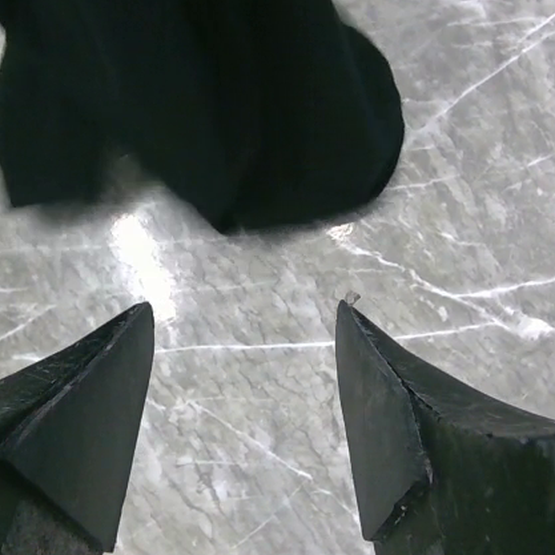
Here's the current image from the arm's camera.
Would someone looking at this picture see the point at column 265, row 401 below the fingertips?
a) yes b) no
a) yes
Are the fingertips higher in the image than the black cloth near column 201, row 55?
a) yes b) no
b) no
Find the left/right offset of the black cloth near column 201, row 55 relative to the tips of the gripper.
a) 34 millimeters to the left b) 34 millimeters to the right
a) 34 millimeters to the left
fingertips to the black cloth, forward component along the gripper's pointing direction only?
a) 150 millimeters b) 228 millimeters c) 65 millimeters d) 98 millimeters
b) 228 millimeters
